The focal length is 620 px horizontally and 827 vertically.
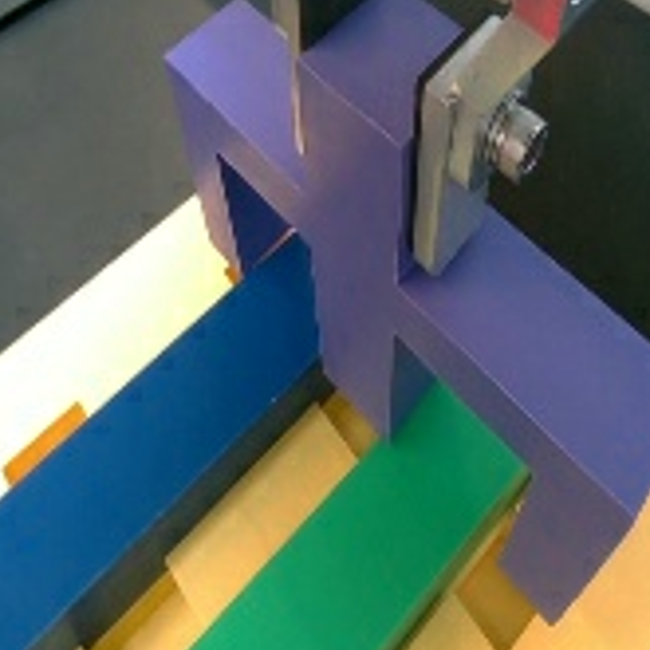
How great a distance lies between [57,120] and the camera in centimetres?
38.3

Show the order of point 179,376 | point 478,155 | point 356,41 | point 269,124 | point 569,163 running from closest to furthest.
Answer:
point 478,155, point 356,41, point 269,124, point 179,376, point 569,163

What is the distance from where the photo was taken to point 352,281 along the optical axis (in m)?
0.163

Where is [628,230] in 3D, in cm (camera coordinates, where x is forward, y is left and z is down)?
(27.9, -14.1, -3.3)

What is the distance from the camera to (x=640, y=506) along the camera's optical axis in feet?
0.396

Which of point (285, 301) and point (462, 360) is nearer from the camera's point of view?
point (462, 360)

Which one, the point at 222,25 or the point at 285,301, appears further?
the point at 285,301

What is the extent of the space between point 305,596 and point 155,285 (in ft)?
0.422

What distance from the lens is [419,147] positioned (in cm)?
12.2

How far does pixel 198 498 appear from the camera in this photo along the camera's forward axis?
0.213 metres

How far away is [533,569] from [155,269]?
0.179 metres

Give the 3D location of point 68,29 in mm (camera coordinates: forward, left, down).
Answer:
(417, 172, -150)

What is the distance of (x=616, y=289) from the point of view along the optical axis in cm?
29.4

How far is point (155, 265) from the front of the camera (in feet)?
0.886

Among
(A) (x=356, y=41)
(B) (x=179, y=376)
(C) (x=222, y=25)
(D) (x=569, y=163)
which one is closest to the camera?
(A) (x=356, y=41)

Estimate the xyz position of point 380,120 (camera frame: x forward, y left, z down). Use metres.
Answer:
(0.122, -0.011, -0.031)

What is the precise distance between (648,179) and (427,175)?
189 millimetres

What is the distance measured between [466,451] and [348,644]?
60mm

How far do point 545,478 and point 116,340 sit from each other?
181 mm

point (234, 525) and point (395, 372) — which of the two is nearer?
point (395, 372)

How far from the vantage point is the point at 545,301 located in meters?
0.142

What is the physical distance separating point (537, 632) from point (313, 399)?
0.101m

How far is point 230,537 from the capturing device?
22.1cm
